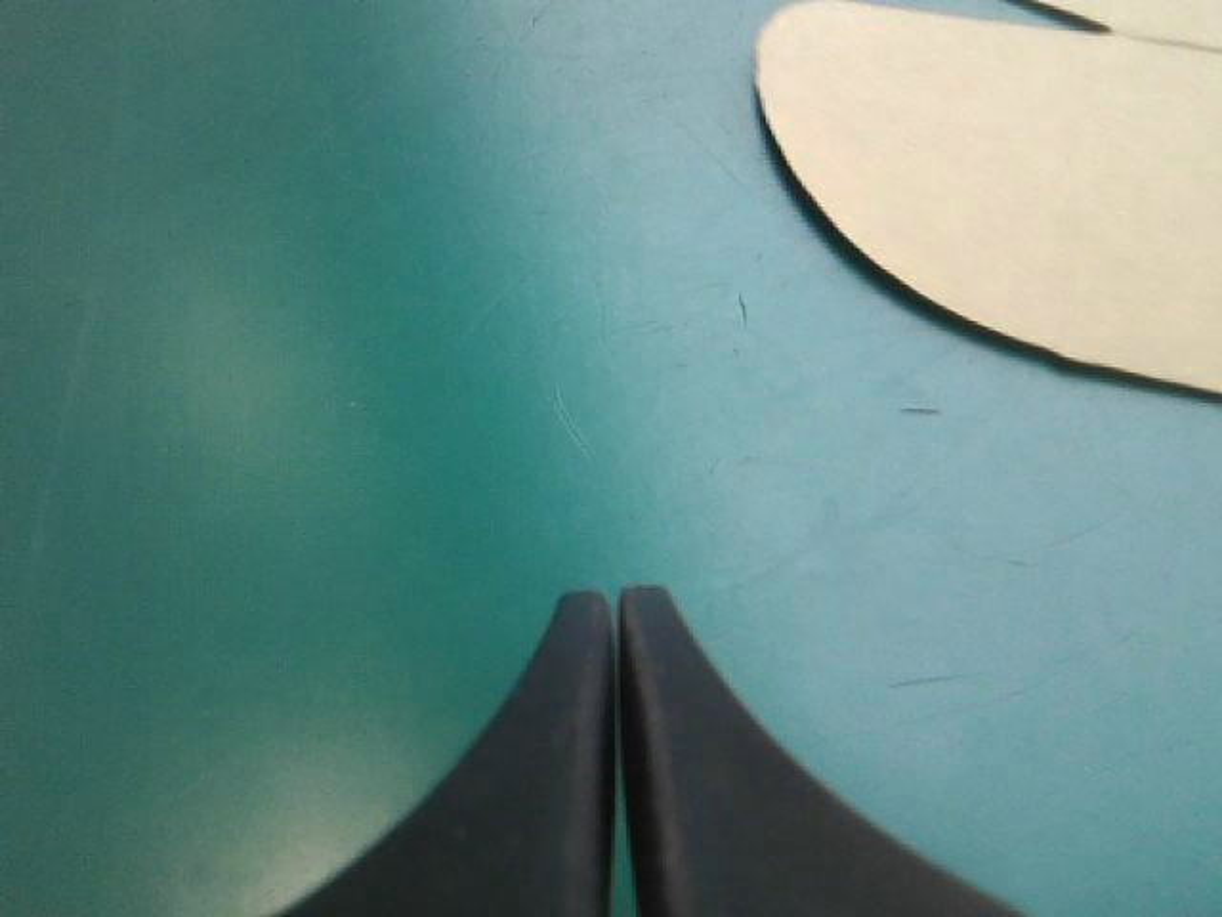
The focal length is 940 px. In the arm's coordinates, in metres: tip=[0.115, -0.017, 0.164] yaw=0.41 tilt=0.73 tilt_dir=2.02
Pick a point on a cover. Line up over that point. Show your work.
Cover: at (1012, 191)
Where the gripper would land: (636, 714)
Offset right in the image ≈ 0.105 m
Offset up in the image ≈ 0.130 m
Image right, in the arm's axes = (cos(yaw), sin(yaw)) = (cos(0.41), sin(0.41)) = (0.917, 0.399)
Image up, in the arm's axes = (-sin(yaw), cos(yaw)) = (-0.399, 0.917)
Move = offset right × image right + offset up × image up = 0.105 × (0.917, 0.399) + 0.130 × (-0.399, 0.917) = (0.044, 0.161) m
Target = tip + move = (0.115, -0.017) + (0.044, 0.161) = (0.159, 0.144) m
Distance to move = √(0.044² + 0.161²) = 0.167 m
Lined up before moving (within 0.02 m)? 0.167 ≥ 0.02, so no
